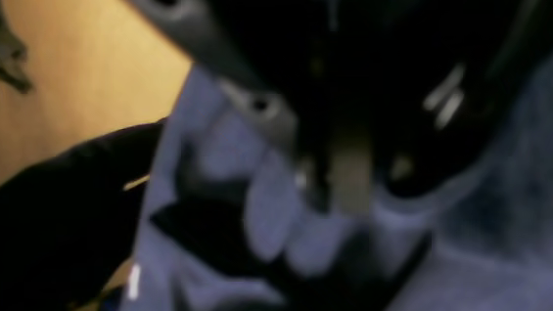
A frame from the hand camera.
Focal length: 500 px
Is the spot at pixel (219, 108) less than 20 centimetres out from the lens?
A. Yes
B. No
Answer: B
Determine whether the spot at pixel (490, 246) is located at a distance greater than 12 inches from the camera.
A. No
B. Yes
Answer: A
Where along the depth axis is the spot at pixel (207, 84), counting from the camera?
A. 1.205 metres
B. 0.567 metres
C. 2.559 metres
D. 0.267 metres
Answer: D
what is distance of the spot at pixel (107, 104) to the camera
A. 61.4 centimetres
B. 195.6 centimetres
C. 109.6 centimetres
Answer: B
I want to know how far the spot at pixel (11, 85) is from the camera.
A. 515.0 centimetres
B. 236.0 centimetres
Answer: B
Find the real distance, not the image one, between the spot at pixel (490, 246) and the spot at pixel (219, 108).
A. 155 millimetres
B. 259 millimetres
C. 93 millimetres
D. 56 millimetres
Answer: A
